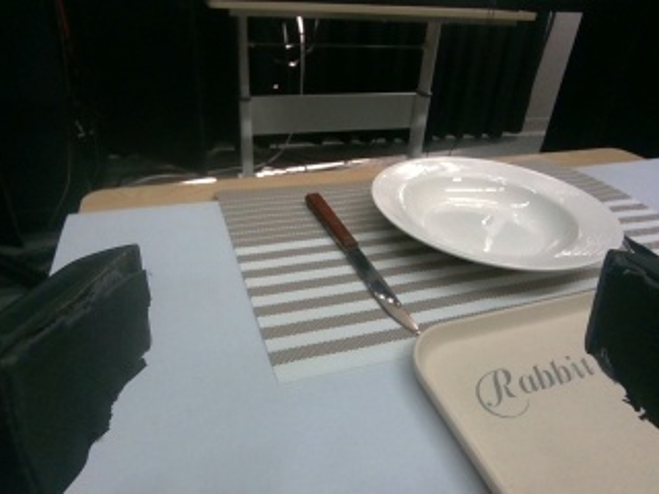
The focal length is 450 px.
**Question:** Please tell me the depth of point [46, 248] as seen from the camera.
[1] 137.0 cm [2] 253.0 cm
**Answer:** 1

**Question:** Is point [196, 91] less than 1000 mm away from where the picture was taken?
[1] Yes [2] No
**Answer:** 2

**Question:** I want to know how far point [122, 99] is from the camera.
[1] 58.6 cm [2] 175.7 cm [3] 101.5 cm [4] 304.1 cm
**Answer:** 2

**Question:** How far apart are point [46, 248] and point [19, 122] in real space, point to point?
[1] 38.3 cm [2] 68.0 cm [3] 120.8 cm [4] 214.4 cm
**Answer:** 1

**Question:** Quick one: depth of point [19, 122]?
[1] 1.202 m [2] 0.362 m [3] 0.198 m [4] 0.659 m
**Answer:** 1

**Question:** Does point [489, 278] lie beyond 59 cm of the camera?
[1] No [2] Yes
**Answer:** 1

